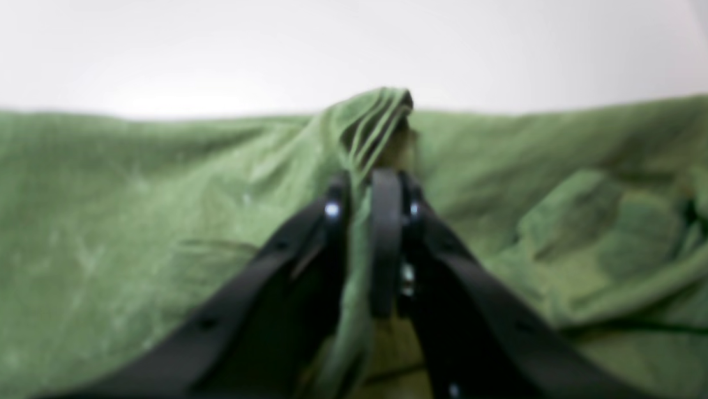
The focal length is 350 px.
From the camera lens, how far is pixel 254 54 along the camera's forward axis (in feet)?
0.579

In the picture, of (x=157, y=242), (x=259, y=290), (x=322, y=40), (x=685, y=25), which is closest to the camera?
(x=259, y=290)

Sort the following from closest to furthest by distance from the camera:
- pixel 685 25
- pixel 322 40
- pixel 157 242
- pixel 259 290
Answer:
pixel 259 290 → pixel 157 242 → pixel 322 40 → pixel 685 25

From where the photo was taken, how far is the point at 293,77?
176 mm

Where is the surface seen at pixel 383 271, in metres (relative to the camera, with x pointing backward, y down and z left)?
(-0.098, 0.021, -0.009)

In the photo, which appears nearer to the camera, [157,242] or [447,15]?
[157,242]

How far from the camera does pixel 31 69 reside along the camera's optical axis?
15.4 centimetres

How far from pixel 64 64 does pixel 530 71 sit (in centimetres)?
23.9

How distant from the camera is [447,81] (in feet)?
0.634

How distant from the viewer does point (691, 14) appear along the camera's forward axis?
266mm

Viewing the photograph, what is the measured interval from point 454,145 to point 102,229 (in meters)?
0.144

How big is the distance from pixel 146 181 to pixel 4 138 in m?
0.048

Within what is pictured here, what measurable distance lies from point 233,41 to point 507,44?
0.519 ft

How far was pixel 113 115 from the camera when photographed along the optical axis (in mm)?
146

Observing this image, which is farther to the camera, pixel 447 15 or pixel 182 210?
pixel 447 15

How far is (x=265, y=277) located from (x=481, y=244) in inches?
4.26

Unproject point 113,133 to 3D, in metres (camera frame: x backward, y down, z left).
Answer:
(-0.136, -0.025, 0.092)

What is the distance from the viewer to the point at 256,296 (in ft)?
0.229

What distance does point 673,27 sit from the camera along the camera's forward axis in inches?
10.03

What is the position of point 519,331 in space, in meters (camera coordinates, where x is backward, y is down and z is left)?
(-0.061, 0.024, -0.030)

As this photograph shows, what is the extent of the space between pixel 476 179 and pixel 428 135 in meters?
0.029

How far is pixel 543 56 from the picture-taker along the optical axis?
0.215 metres
